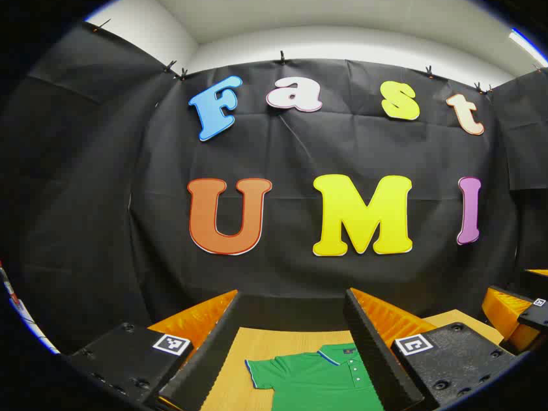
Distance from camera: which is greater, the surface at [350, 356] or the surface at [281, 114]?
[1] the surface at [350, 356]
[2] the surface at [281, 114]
[2]
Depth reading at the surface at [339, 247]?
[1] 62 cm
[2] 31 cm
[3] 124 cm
[1]
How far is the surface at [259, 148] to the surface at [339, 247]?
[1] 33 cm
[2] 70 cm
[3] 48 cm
[3]
